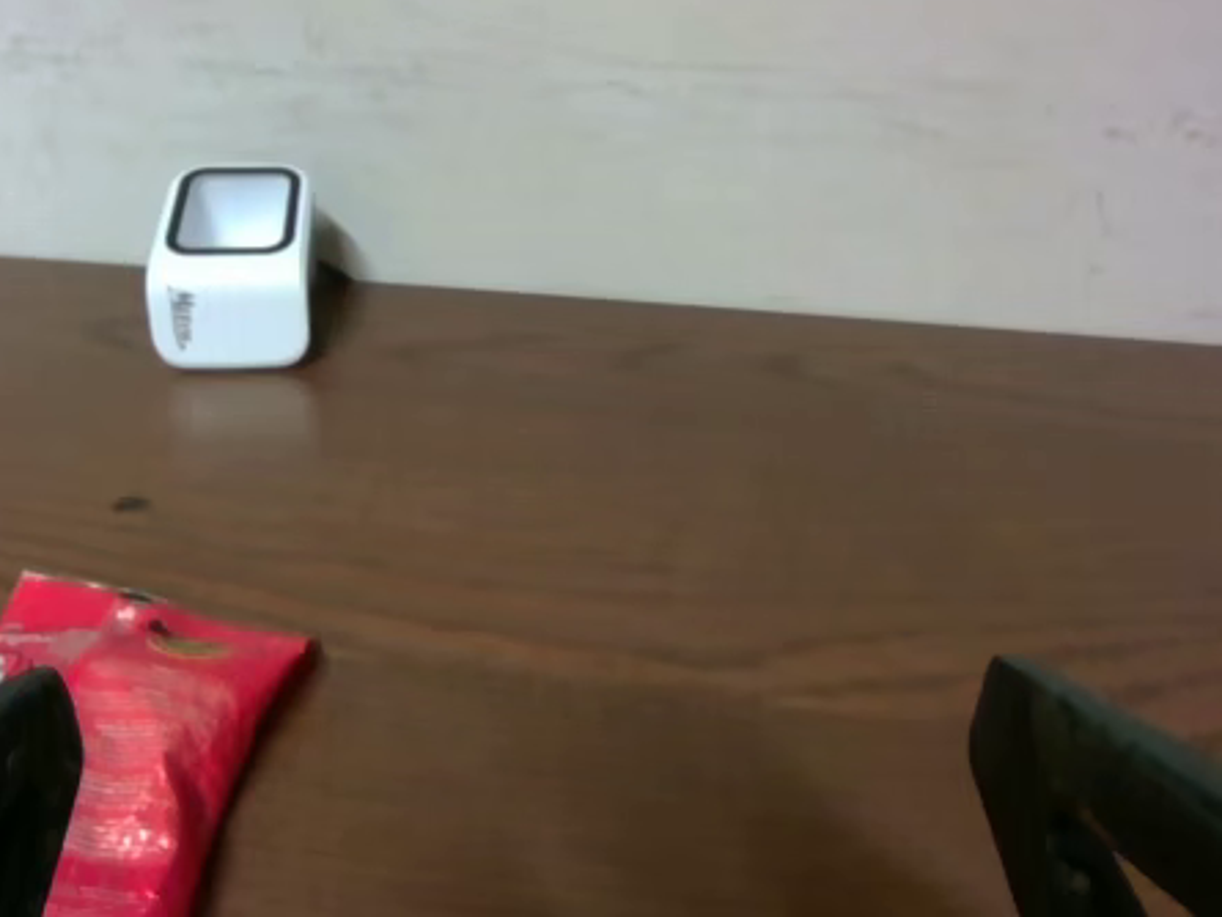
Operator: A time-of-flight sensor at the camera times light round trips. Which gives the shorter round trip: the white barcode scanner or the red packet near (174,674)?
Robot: The red packet.
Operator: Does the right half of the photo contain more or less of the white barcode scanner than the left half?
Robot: Less.
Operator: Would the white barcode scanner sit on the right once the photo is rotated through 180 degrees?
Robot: Yes.
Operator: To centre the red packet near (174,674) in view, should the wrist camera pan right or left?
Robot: Left.
